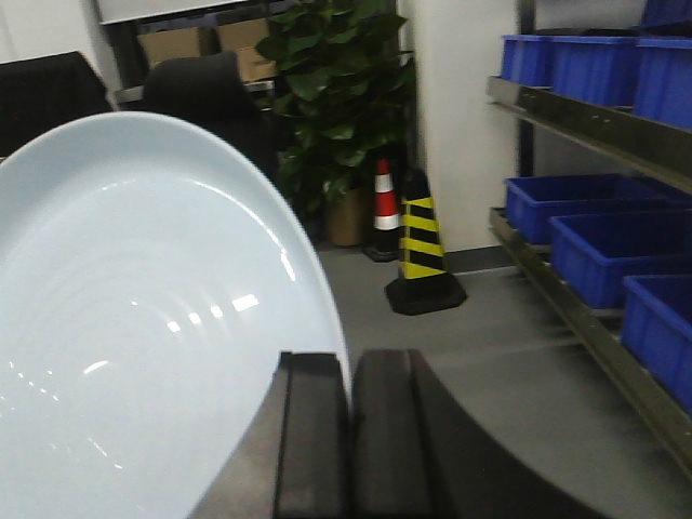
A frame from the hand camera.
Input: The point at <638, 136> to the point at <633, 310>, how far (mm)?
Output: 422
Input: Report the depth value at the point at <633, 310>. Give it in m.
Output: 1.304
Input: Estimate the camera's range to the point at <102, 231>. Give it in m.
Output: 0.210
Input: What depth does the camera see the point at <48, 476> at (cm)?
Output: 19.2
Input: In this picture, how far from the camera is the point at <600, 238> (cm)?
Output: 172.9
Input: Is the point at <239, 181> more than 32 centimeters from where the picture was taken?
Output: No
